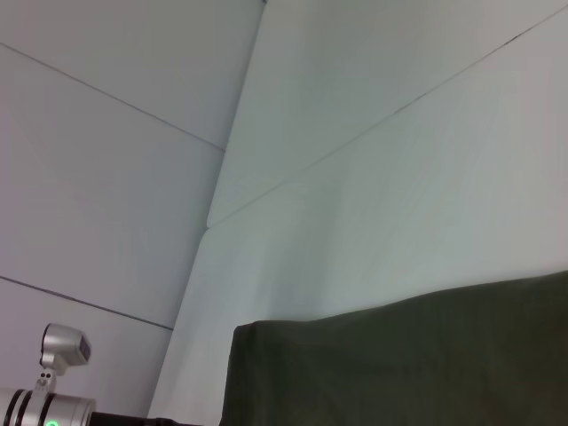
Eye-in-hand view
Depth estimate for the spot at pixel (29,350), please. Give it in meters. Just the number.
0.925
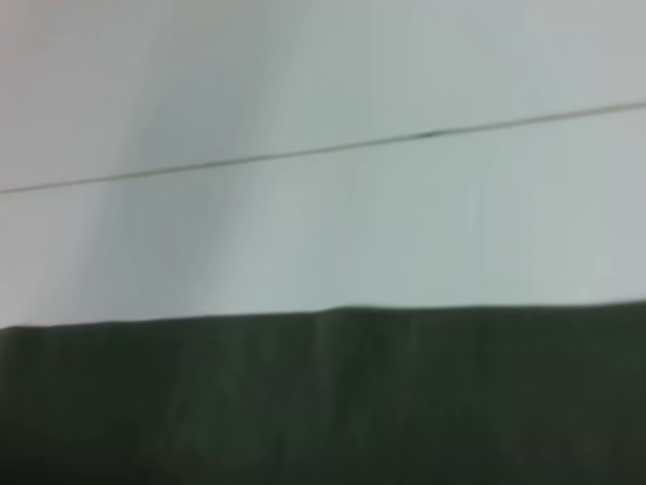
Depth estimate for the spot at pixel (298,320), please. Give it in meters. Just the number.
0.433
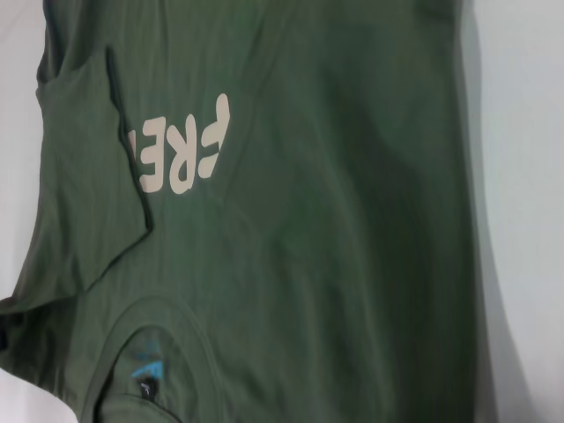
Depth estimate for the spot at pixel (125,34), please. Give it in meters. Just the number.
0.433
